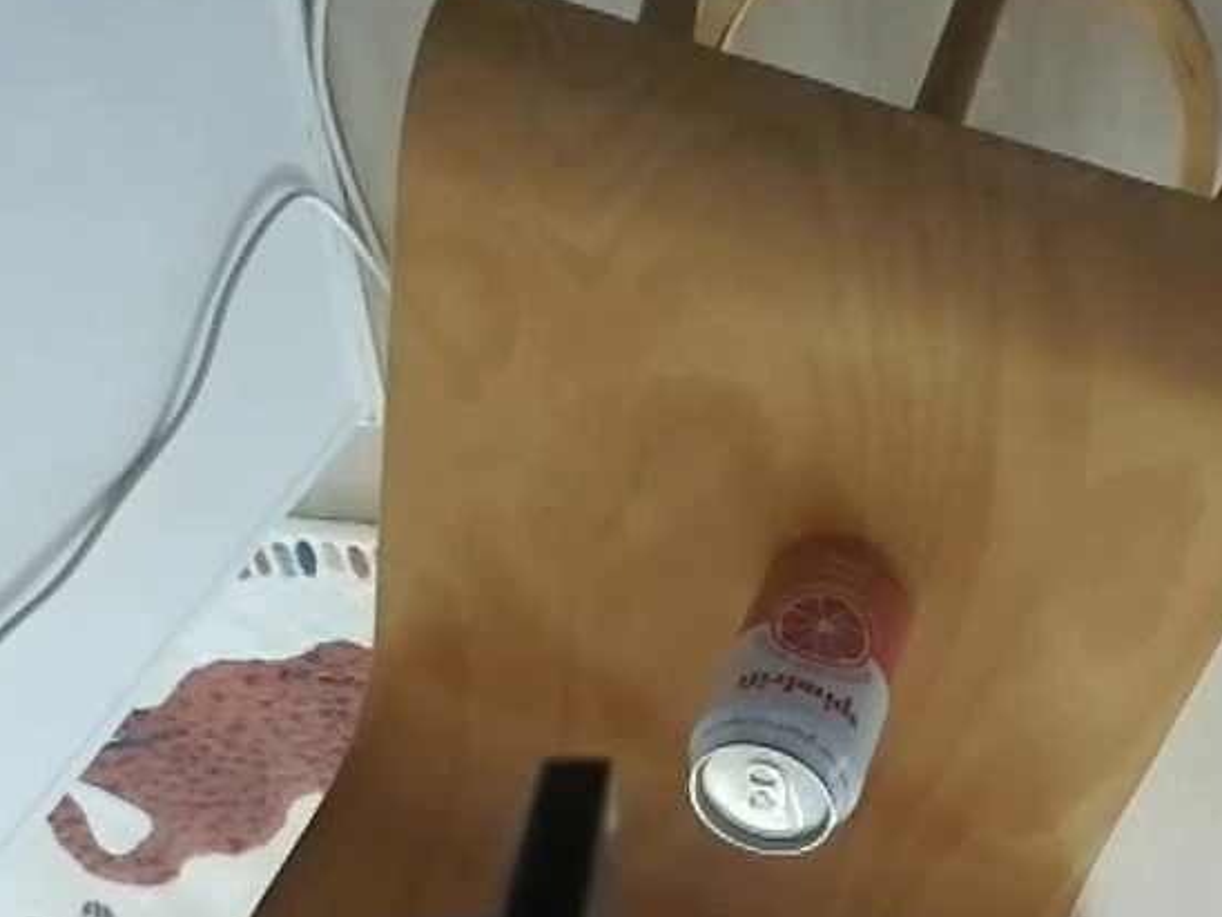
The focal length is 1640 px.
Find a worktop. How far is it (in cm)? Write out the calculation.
Pixel: (641, 320)
Opposite edges: (385, 447), (1179, 709)
Span in pixels = sqrt((1179 - 385)^2 + (709 - 447)^2) = 836 px
Real span: about 34.3 cm
Depth = focal length * real span / span in pixels = 1640 * 34.3 / 836 = 67.3 cm
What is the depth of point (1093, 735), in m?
0.693
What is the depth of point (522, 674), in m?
0.741
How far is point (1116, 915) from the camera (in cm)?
160.8
